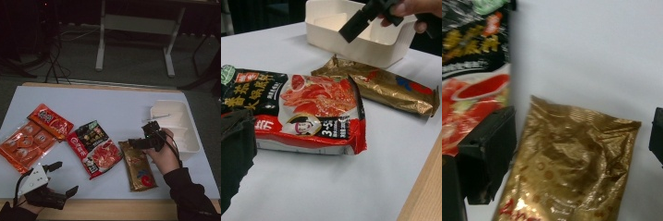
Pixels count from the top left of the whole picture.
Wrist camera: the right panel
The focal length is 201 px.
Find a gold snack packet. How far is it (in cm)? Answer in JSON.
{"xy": [571, 169], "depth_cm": 14.3}
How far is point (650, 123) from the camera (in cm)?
17.1
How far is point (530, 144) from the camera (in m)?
0.154
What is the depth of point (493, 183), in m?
0.074
